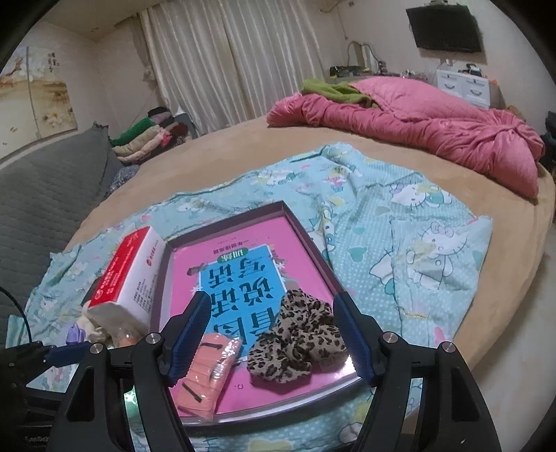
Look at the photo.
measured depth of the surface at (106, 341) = 0.208 meters
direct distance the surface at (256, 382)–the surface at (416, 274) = 0.216 meters
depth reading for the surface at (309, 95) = 0.856 meters
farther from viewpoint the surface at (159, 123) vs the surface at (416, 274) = The surface at (159, 123)
